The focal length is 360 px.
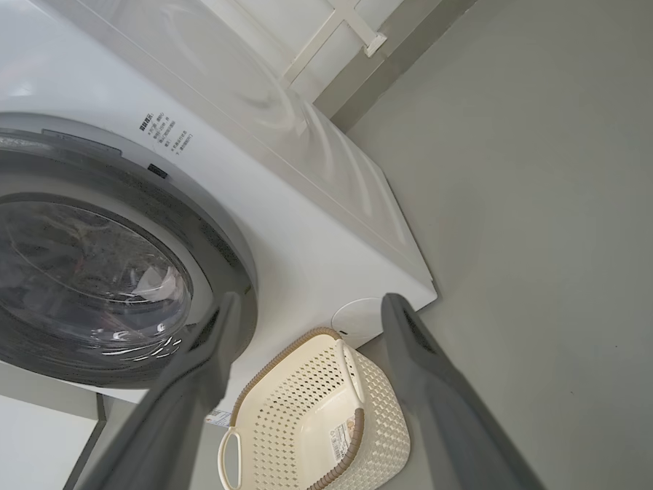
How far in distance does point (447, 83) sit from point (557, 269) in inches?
23.96

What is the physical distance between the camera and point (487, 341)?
0.52m

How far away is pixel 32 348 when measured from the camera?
0.53 metres

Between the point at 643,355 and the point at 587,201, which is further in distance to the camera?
the point at 587,201

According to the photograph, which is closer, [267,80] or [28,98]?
[28,98]

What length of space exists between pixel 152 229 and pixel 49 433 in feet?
5.93

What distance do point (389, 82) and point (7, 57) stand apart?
1.02 metres

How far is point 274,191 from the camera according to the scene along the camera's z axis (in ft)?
1.38

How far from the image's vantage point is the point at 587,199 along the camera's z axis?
1.726 feet

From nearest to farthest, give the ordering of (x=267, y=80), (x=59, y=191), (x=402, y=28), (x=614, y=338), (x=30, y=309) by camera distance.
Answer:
(x=59, y=191) < (x=614, y=338) < (x=30, y=309) < (x=267, y=80) < (x=402, y=28)

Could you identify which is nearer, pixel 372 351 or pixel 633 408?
pixel 633 408

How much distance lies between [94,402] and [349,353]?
5.883ft

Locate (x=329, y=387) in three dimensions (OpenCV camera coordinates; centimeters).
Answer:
(0.4, 26.9, 65.8)

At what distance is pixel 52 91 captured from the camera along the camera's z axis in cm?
32.4

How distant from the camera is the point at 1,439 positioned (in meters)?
1.40

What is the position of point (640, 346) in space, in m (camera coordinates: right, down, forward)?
(0.340, 0.111, 0.396)

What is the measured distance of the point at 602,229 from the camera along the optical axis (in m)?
0.49

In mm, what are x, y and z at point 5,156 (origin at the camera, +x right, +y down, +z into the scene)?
(-302, -84, 314)

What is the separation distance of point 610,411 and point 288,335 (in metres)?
0.43

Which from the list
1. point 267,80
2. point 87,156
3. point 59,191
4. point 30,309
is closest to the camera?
point 87,156

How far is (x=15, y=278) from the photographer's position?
49.6cm

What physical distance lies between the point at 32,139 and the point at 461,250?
1.996 feet

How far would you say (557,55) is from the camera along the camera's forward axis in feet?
2.34
